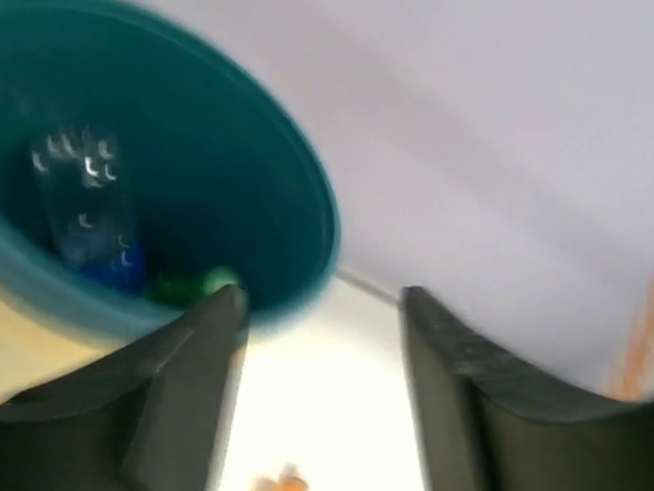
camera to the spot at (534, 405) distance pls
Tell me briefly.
Around 6.7 centimeters.
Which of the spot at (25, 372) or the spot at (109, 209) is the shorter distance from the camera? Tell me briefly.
It looks like the spot at (25, 372) is nearer.
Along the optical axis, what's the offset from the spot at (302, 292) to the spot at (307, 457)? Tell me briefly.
Around 26.8 centimeters, I think.
